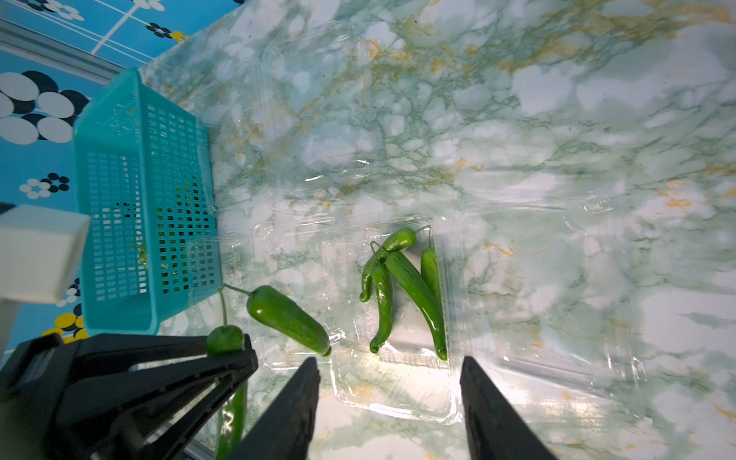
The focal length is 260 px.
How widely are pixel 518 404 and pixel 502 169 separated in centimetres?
19.8

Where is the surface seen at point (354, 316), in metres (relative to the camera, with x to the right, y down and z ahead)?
(-0.030, 0.099, 0.301)

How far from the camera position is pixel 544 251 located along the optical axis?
223mm

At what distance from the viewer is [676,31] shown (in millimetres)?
188

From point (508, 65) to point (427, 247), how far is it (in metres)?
0.173

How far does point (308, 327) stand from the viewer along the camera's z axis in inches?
7.88

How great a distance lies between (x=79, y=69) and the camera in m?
0.548

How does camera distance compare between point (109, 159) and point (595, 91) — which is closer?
point (595, 91)

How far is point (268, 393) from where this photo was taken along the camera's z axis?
1.184ft

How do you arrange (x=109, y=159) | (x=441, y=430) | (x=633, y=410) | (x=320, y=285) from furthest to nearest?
(x=109, y=159)
(x=320, y=285)
(x=441, y=430)
(x=633, y=410)

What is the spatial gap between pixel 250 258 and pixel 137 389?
10.47 inches

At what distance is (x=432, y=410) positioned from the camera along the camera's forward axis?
262mm

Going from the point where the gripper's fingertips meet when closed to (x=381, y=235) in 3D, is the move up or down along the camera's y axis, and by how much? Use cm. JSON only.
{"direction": "up", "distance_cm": 4.0}

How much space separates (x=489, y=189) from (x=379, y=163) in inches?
4.66

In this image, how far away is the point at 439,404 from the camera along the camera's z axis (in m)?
0.259

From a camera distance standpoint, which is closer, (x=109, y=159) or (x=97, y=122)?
(x=97, y=122)

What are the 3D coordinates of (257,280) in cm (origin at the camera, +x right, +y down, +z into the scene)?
(-17.6, 7.3, 37.1)

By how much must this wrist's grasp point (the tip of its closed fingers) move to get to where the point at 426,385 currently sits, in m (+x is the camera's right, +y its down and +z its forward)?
(0.047, 0.103, 0.169)

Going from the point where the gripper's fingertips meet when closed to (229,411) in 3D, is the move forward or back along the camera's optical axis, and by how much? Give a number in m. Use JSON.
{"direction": "forward", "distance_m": 0.063}

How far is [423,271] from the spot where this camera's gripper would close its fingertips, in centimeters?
16.0

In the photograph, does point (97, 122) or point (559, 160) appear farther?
point (97, 122)

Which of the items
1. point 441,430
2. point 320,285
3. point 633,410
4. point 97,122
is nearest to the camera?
point 633,410

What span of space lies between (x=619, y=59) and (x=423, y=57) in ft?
0.537

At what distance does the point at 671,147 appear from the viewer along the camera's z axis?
0.621ft

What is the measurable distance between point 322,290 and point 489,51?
11.70 inches

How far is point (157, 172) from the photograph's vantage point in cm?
35.9

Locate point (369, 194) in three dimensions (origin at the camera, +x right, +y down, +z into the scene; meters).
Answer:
(-0.011, -0.034, 0.295)
